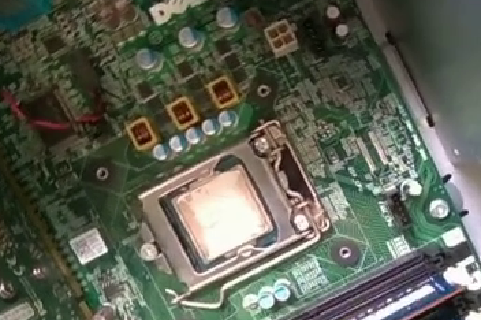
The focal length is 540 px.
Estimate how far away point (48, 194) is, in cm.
22.3
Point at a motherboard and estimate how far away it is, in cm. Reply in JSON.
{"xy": [157, 186], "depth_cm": 22.0}
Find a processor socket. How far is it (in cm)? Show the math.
Position in the image: (227, 218)
Edges: (155, 263), (307, 178)
Size in pixels = sqrt((307 - 155)^2 + (263 - 178)^2) = 174 px
Physical size ≈ 7.2 cm
Depth = focal length * physical size / size in pixels = 540 * 7.2 / 174 = 22.3 cm
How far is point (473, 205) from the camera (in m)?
0.237
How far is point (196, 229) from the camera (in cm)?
22.1
